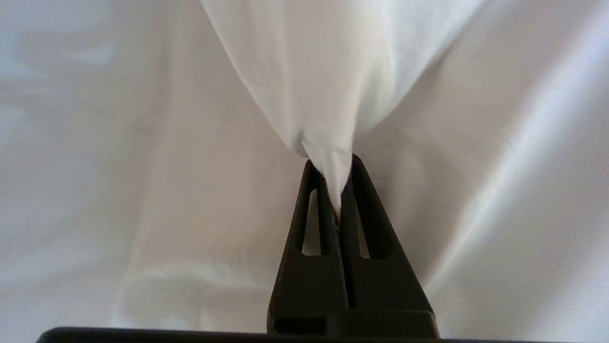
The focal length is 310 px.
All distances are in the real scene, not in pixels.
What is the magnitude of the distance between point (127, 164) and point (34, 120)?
0.046 meters

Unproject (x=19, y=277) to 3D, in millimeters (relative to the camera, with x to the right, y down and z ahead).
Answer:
(-142, 50, 154)

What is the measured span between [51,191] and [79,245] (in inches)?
1.19

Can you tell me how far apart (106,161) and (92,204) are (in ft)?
0.076

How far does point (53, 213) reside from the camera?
15.5 cm

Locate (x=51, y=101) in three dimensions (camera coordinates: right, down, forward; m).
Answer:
(-0.128, -0.038, 0.155)

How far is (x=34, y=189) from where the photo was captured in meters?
0.151

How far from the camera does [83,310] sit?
0.165m

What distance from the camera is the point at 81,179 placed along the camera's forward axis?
0.158 meters

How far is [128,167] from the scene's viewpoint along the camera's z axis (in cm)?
16.3

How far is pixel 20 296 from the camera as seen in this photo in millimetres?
156

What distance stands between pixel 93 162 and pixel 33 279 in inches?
2.59

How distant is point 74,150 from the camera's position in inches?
6.20

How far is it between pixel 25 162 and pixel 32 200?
0.062 ft

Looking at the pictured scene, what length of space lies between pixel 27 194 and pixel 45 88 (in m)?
0.053

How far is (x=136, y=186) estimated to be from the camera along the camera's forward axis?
6.31 inches

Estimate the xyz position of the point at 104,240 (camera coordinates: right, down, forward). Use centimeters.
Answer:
(-10.5, 3.3, 16.1)

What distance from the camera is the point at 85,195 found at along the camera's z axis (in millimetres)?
159
